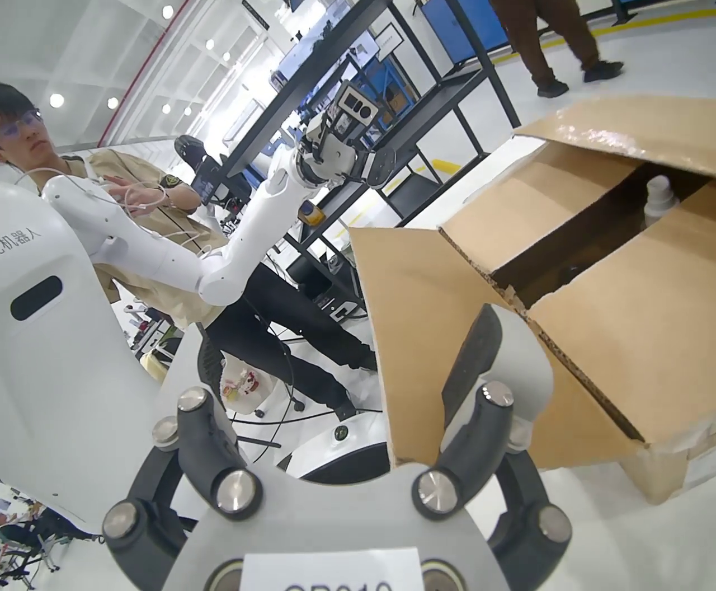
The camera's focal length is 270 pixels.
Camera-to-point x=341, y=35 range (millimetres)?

673 mm

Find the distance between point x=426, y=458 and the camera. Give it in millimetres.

106 mm

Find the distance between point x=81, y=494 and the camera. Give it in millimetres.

301 mm

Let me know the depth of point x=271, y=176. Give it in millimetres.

517 mm

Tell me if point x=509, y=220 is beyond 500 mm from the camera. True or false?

false

